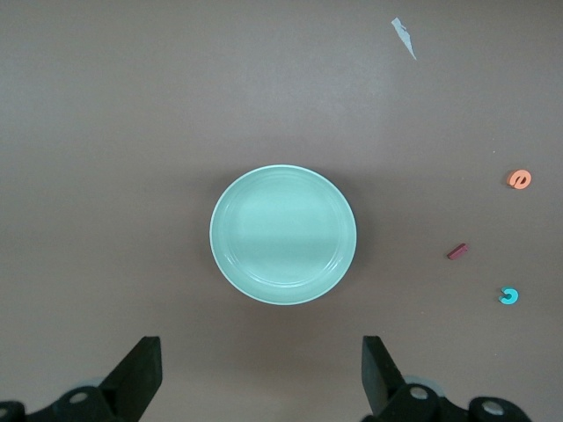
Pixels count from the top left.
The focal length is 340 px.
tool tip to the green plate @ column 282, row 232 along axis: 0.316 metres
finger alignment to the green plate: 0.008 metres to the right; 0.010 metres up
